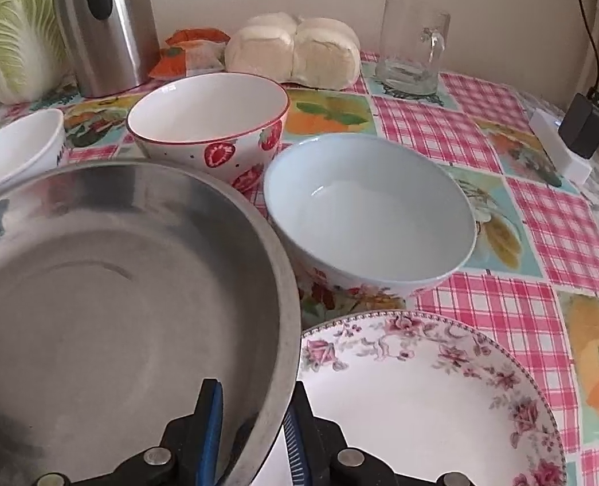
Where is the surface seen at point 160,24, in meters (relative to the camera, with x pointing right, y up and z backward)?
(-0.210, 0.381, -0.478)

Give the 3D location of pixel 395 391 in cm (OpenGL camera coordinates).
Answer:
(4.9, -7.1, -15.8)

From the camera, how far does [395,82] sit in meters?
0.402

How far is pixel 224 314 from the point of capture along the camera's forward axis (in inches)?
5.96

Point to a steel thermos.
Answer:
(103, 3)

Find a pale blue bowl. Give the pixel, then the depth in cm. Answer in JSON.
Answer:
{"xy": [372, 215], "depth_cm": 20.7}

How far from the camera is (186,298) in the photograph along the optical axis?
16.1 cm

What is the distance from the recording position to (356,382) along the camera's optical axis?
159mm

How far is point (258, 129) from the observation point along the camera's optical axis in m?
0.204

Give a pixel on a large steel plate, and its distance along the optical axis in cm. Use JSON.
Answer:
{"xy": [80, 330], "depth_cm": 14.7}

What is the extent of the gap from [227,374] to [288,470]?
2.07 inches

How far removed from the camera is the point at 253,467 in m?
0.085

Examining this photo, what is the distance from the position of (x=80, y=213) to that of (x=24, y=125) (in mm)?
152

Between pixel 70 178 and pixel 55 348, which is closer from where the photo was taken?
pixel 55 348

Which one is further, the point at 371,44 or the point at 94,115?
the point at 371,44

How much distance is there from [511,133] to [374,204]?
292 mm

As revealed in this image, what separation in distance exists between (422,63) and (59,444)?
472mm

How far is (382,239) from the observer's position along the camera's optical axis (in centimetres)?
19.6

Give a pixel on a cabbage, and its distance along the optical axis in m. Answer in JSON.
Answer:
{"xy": [17, 38], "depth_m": 0.304}

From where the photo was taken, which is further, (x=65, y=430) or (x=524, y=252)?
(x=524, y=252)

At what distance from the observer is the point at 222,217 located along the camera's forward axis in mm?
164

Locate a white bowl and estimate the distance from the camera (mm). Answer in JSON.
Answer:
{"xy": [11, 161], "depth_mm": 244}

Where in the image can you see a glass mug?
(412,46)
